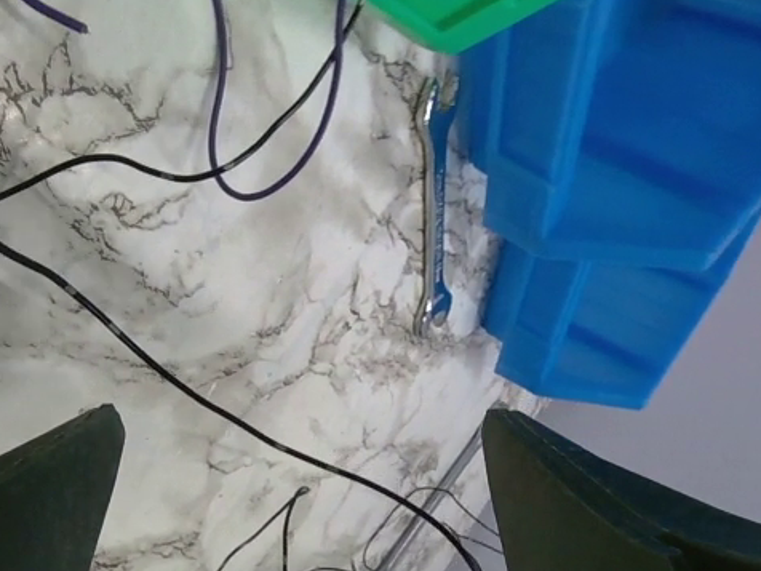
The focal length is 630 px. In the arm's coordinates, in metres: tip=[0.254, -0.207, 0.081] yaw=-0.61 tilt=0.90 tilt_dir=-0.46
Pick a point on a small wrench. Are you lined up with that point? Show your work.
Small wrench: pixel (435, 109)
Spot straight below the gripper: (133, 314)
Gap right in the image ≈ 0.143 m
Gap up in the image ≈ 0.014 m
Image right, in the arm's axes = (cos(yaw), sin(yaw)) = (cos(-0.61), sin(-0.61)) = (0.820, -0.573)
Image up, in the arm's axes = (-sin(yaw), cos(yaw)) = (0.573, 0.820)
Move = gap right × image right + gap up × image up = 0.143 × (0.820, -0.573) + 0.014 × (0.573, 0.820) = (0.125, -0.070) m
Goal = tip + move = (0.254, -0.207) + (0.125, -0.070) = (0.379, -0.277) m
Distance to move = √(0.125² + (-0.070)²) = 0.143 m
Lined up (within 0.02 m)? 0.143 ≥ 0.02, so no
